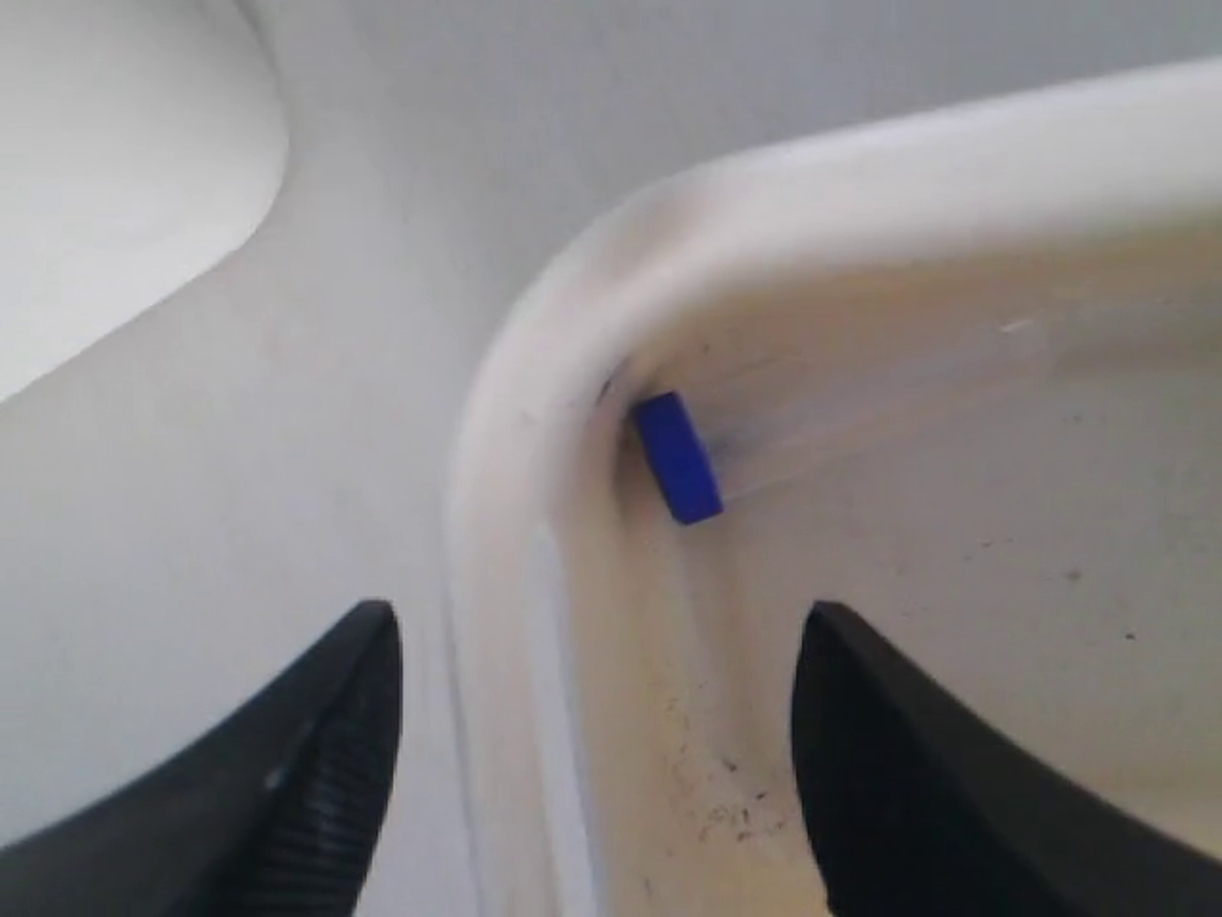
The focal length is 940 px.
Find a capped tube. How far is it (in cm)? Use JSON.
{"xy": [678, 457], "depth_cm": 24.4}
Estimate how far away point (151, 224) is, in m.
0.265
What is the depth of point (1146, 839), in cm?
7.0
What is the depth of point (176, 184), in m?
0.266
